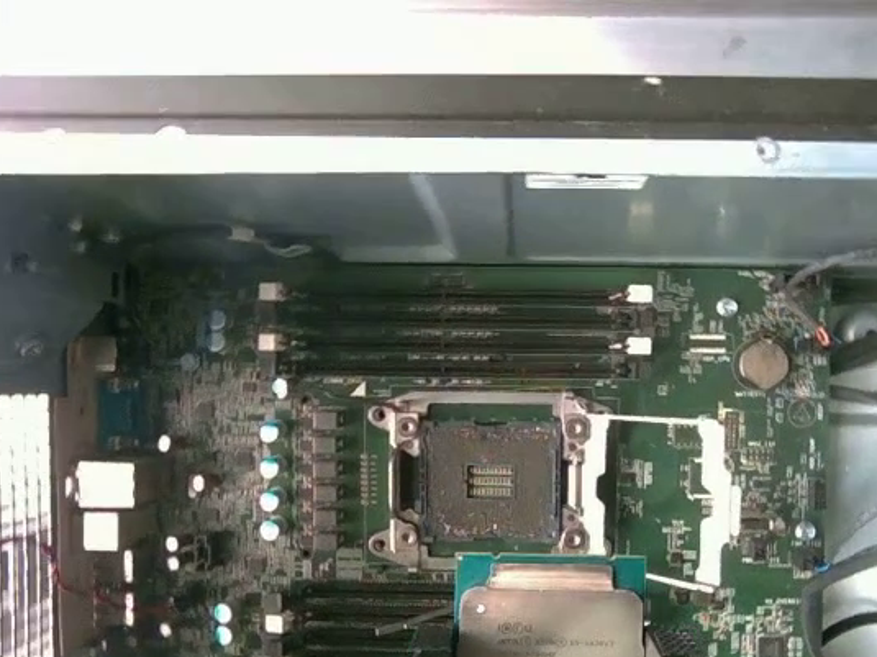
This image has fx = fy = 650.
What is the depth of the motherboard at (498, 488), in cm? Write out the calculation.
Physical span ≈ 28.6 cm
Opposite edges: (162, 501), (823, 477)
Span in pixels = √((823 − 162)² + (501 − 477)²) = 661 px
Depth = focal length × physical span ÷ span in pixels = 650 × 28.6 ÷ 661 = 28.1 cm
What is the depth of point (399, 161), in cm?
12.5
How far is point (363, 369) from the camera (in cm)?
27.6
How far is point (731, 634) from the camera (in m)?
0.28
